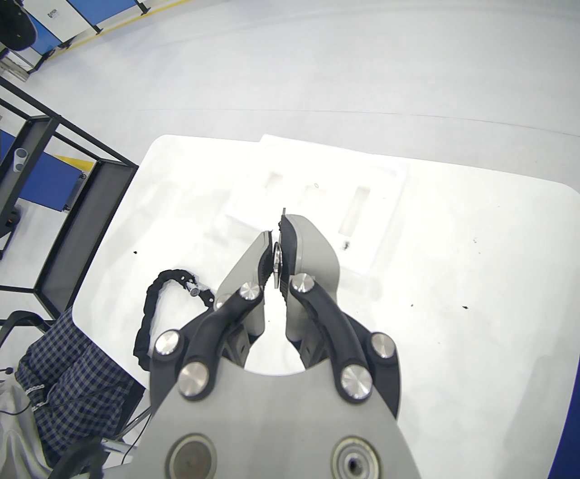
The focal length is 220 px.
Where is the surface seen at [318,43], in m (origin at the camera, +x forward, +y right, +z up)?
(1.416, 0.228, 1.286)

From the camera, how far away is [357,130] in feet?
3.685

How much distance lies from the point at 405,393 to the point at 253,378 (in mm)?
366

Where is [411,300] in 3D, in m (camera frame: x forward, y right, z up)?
(0.338, 0.202, -0.110)

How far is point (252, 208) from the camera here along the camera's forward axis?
0.439 metres

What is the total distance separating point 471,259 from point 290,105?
4.287ft

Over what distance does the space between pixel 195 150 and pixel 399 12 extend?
174.3 centimetres

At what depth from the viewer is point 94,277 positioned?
0.571m

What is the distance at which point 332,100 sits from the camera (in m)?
1.231

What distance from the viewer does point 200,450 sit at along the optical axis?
0.150 ft

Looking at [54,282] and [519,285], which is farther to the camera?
[54,282]

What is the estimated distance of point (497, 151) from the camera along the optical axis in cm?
88.3

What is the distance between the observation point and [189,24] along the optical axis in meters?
2.088

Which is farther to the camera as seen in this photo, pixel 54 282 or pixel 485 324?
pixel 54 282

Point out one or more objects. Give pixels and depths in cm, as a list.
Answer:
- key [276, 262]: 11.5 cm
- black rack [90, 217]: 99.1 cm

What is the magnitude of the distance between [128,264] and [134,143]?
1599 mm

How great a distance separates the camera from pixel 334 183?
0.406 meters

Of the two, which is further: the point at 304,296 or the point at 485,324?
the point at 485,324
